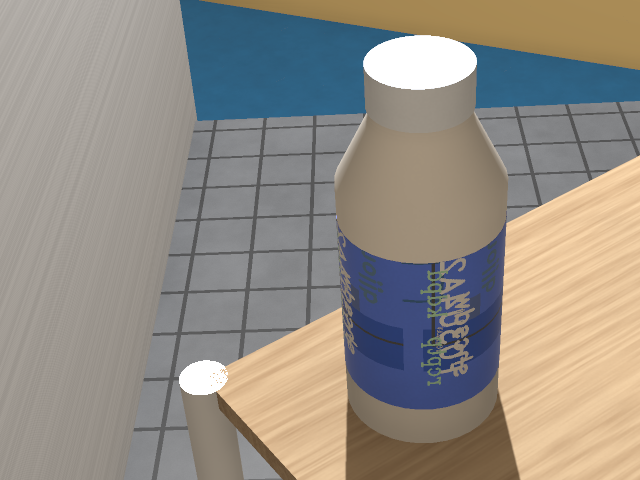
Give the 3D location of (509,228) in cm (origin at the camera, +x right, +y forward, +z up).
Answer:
(7.4, 43.3, 0.4)

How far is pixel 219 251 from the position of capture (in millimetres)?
943

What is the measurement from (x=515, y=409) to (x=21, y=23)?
0.34 m

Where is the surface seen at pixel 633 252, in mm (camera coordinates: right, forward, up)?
(118, 416, -5)

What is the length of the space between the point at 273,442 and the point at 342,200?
89 mm

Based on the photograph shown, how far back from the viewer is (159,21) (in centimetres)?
94.5

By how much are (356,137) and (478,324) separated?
0.07 meters

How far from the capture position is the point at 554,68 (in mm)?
2681

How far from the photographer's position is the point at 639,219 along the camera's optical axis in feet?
1.42

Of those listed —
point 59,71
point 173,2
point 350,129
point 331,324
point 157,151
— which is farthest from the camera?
point 350,129

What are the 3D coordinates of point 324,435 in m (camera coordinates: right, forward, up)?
(0.001, 0.352, -0.062)

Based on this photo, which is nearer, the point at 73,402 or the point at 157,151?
the point at 73,402

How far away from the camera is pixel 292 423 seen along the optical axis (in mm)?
357

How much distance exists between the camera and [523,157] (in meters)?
1.03

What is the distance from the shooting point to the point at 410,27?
2.86 meters

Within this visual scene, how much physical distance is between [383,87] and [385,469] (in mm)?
122

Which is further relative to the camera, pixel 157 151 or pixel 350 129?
pixel 350 129

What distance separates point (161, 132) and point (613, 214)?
1.845 feet

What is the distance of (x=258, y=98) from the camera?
265.1cm

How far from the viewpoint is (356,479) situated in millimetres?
337

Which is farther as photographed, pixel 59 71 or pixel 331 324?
pixel 59 71

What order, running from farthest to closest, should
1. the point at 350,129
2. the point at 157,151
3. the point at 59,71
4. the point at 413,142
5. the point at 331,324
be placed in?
the point at 350,129
the point at 157,151
the point at 59,71
the point at 331,324
the point at 413,142

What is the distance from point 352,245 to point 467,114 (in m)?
0.05
